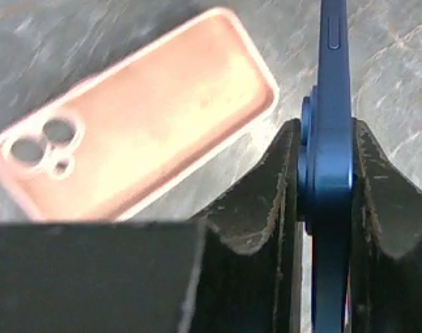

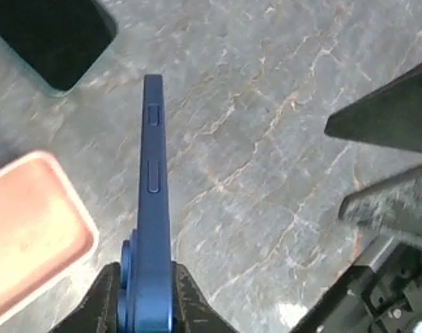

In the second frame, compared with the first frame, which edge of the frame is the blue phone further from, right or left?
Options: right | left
right
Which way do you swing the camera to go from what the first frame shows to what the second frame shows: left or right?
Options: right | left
right
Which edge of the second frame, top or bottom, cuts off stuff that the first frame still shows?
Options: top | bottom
bottom
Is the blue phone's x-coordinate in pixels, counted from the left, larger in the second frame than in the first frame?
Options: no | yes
no
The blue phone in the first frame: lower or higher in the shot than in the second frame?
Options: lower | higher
higher
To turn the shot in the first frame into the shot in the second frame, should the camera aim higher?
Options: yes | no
yes
